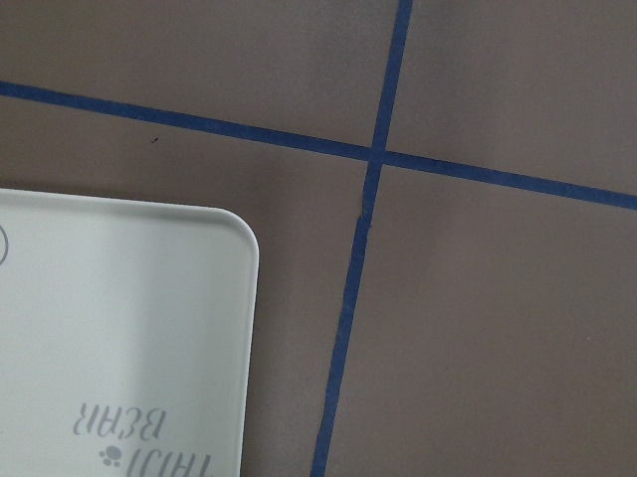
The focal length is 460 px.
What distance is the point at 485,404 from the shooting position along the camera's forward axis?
0.336m

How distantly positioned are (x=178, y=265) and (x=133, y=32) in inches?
6.74

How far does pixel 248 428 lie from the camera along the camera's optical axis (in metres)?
0.334

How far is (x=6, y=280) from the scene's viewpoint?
0.331 meters

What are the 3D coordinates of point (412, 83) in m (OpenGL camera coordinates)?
(0.067, 0.111, -0.332)

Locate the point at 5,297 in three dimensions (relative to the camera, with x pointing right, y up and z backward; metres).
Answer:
(-0.227, -0.044, -0.331)

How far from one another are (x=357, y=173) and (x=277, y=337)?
0.133 metres

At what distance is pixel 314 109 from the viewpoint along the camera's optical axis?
33.2 centimetres

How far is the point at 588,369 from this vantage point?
0.336 meters

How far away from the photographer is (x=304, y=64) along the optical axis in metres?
0.331

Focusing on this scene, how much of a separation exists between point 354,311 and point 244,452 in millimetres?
131

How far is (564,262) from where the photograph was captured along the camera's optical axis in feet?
1.099

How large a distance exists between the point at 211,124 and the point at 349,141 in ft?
0.329

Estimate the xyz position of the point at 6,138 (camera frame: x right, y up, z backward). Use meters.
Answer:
(-0.226, 0.071, -0.331)

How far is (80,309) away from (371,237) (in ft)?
0.711

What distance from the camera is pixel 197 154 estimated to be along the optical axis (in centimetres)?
33.2

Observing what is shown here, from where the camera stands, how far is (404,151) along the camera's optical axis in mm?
333

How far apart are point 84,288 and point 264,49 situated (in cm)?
21.6
